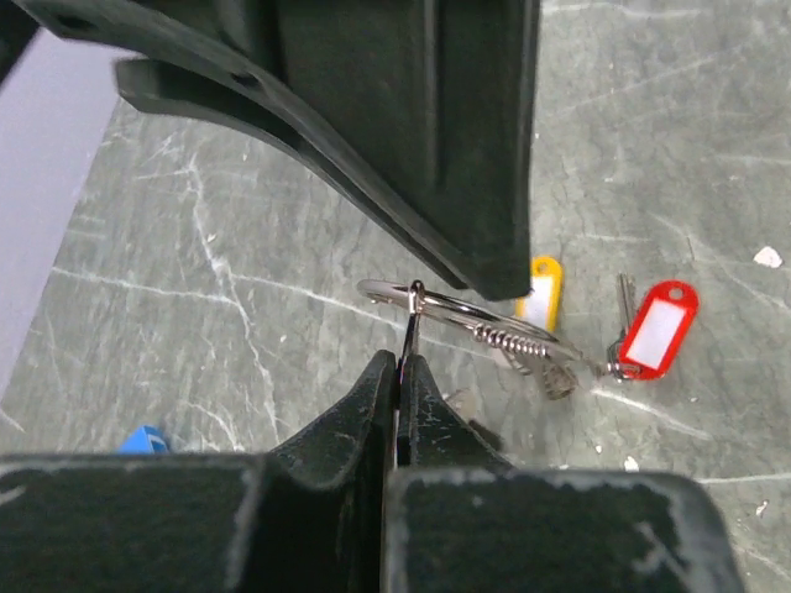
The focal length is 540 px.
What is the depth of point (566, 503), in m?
0.033
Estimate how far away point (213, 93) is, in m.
0.146
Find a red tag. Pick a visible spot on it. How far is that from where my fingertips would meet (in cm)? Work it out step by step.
Where the fingertips would meet: pixel (403, 362), depth ≈ 14.9 cm
Red tag: pixel (664, 318), depth ≈ 23.4 cm
Ahead = object depth - fingertip depth = 23.4 - 14.9 = 8.5 cm
Right of the fingertips ≈ 11.1 cm
Down from the fingertips ≈ -0.9 cm
Total distance = √(ahead² + right² + down²) = √(8.5² + 11.1² + (-0.9)²) = 14.0 cm
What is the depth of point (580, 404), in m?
0.241
